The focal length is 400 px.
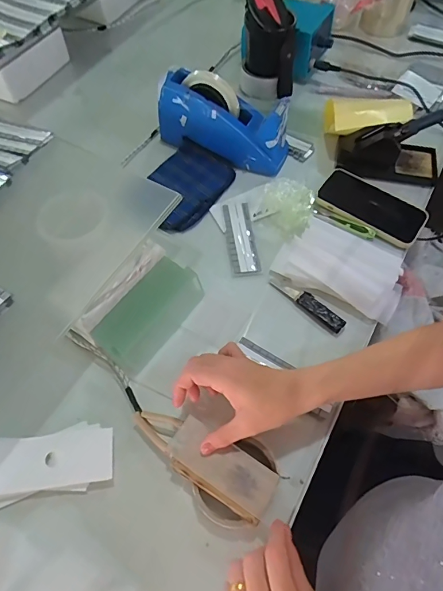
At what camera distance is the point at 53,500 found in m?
0.422

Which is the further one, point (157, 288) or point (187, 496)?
point (157, 288)

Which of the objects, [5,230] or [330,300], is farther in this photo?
[330,300]

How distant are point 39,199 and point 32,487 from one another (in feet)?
1.121

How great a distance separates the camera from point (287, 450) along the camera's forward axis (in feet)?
1.489

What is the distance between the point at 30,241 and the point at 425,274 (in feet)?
3.219

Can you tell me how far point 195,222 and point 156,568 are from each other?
0.436m

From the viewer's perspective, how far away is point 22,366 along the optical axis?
0.479 m

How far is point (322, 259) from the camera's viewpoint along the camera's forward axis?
1.788ft

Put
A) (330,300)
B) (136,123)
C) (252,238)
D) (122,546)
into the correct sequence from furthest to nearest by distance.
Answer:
(136,123)
(252,238)
(330,300)
(122,546)

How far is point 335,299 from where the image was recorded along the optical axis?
0.548 m

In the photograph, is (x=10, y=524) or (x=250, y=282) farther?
(x=250, y=282)

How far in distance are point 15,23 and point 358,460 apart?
2.842ft

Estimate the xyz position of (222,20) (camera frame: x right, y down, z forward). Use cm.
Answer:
(0.2, -62.3, 91.4)

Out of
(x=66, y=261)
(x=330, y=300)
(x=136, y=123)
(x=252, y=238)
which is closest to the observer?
(x=66, y=261)

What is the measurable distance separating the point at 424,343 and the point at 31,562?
44.8 cm

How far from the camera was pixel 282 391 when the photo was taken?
0.396 meters

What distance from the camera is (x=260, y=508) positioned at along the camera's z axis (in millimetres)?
394

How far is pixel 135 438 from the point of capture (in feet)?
1.508

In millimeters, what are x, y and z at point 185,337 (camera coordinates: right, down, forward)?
(-46, 54, 520)

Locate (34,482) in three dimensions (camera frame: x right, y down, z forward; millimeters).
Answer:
(-197, 196, 422)

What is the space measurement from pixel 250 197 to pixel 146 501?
45.0 cm

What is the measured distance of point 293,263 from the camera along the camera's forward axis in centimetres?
55.3
